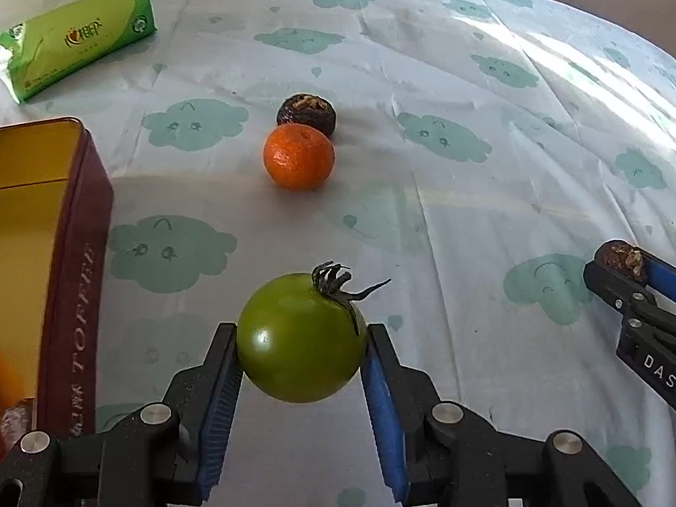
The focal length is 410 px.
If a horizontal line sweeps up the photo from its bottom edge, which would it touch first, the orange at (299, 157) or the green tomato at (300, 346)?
the green tomato
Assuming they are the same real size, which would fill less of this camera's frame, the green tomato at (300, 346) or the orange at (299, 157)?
the orange
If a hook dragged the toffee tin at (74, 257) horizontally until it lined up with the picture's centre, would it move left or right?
right
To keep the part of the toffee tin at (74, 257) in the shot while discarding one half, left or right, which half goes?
right
